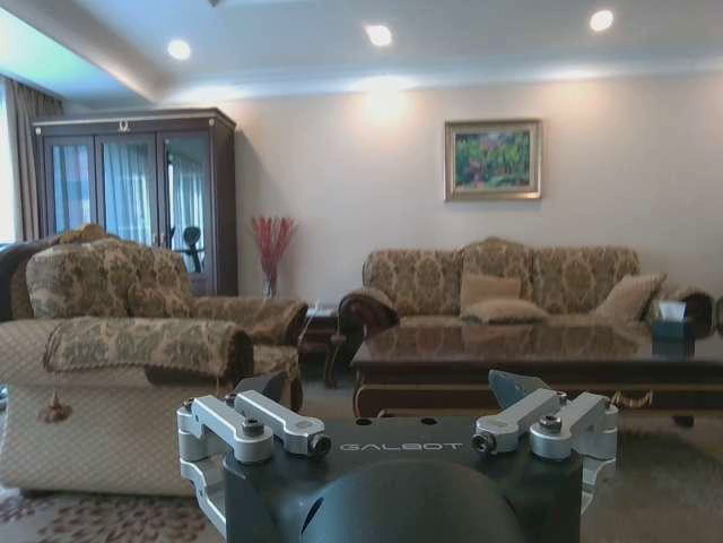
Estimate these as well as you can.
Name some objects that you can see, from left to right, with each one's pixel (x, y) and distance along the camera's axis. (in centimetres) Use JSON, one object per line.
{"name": "curtain", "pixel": [24, 104], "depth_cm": 361.4}
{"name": "beige cushion", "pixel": [63, 281], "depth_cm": 160.0}
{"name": "curtain", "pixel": [70, 162], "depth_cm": 362.0}
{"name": "patterned sofa", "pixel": [103, 338], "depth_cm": 144.8}
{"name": "curtain", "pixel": [128, 208], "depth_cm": 360.4}
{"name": "beige cushion", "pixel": [144, 301], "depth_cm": 192.2}
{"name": "dark wooden cabinet", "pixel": [166, 178], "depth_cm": 350.4}
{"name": "curtain", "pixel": [186, 190], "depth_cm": 353.9}
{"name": "glass vase", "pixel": [269, 286], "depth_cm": 370.4}
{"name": "red dried flower", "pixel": [272, 235], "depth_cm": 375.2}
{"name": "wooden side table", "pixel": [319, 333], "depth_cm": 300.7}
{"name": "patterned sofa", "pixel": [401, 287], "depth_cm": 343.5}
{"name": "beige cushion", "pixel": [416, 282], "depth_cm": 343.1}
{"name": "beige cushion", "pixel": [475, 287], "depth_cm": 331.4}
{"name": "beige cushion", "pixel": [489, 310], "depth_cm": 282.9}
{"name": "framed painting", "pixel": [502, 158], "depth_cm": 365.1}
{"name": "beige cushion", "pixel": [628, 299], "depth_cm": 290.8}
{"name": "tissue box", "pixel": [661, 329], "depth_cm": 191.5}
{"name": "patterned rug", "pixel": [667, 485], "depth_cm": 166.7}

